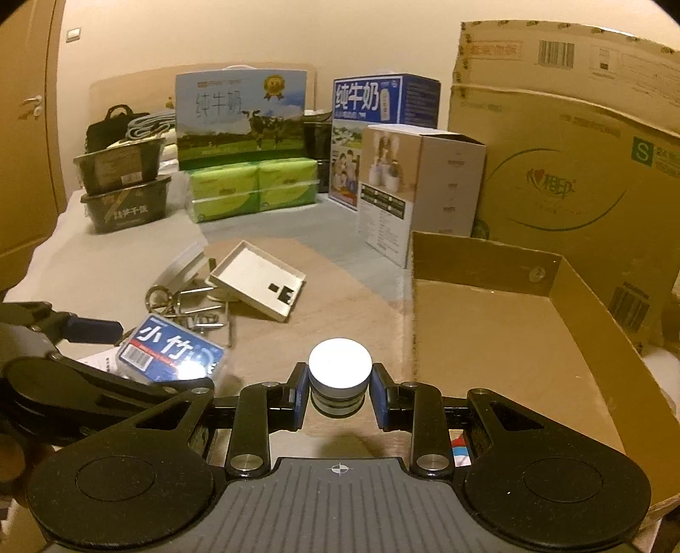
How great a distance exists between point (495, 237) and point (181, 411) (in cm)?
45.8

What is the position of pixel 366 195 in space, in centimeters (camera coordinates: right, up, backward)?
(4.2, 14.8, -45.8)

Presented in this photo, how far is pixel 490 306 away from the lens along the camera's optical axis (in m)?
0.348

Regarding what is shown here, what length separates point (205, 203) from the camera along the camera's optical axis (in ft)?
1.723

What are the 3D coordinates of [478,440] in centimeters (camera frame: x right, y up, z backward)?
(3.7, -3.9, -7.2)

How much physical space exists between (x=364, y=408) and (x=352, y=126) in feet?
1.726

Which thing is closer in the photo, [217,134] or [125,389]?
[125,389]

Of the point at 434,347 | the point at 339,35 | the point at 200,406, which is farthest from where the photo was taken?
the point at 339,35

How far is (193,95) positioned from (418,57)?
106.4 centimetres

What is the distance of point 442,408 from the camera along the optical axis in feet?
0.264

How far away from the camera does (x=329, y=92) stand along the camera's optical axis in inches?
62.56

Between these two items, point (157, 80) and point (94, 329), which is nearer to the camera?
point (94, 329)

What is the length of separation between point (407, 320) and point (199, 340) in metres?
0.170

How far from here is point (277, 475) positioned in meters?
0.054

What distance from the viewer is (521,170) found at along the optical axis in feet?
1.166

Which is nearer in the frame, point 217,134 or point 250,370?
point 250,370

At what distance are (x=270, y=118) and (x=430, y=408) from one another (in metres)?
0.641

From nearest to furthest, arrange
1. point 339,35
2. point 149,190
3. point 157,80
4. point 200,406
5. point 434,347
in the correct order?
point 200,406
point 434,347
point 149,190
point 157,80
point 339,35

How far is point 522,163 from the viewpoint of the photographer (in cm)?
34.9

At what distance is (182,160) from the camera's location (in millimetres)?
522

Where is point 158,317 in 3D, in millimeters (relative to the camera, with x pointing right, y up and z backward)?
(-144, -18, -224)

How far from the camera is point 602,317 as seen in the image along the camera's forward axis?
0.241 m

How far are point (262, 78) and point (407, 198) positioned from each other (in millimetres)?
408
